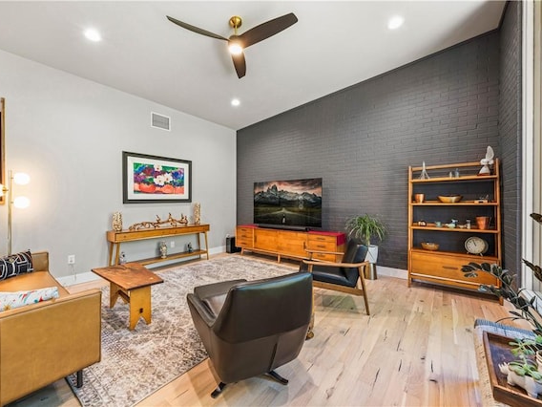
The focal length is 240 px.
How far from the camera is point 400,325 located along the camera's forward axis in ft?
8.19

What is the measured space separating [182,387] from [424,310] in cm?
270

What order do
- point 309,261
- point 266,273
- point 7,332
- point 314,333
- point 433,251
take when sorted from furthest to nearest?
point 266,273, point 433,251, point 309,261, point 314,333, point 7,332

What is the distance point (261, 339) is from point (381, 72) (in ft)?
14.7

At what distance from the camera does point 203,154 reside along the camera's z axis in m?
5.43

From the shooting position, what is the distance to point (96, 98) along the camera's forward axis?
3.76 meters

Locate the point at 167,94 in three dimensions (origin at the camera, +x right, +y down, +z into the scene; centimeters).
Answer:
(-188, -197, 420)

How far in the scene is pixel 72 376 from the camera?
1.67 metres

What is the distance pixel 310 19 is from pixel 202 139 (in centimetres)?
337

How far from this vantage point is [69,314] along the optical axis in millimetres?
1411

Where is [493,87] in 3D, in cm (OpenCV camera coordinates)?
(298, -156, 333)

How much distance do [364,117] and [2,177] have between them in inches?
217

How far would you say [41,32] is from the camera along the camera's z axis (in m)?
2.65

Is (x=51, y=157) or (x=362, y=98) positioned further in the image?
(x=362, y=98)

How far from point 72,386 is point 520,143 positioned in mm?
4272

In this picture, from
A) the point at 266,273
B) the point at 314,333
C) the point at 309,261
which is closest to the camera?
the point at 314,333

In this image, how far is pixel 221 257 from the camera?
528cm

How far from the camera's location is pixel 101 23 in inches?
101

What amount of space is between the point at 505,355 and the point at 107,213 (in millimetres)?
4792

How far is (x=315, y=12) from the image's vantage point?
2730mm

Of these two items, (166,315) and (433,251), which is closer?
(166,315)

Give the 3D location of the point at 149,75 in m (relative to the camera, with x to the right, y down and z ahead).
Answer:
(-1.91, -1.99, 3.62)
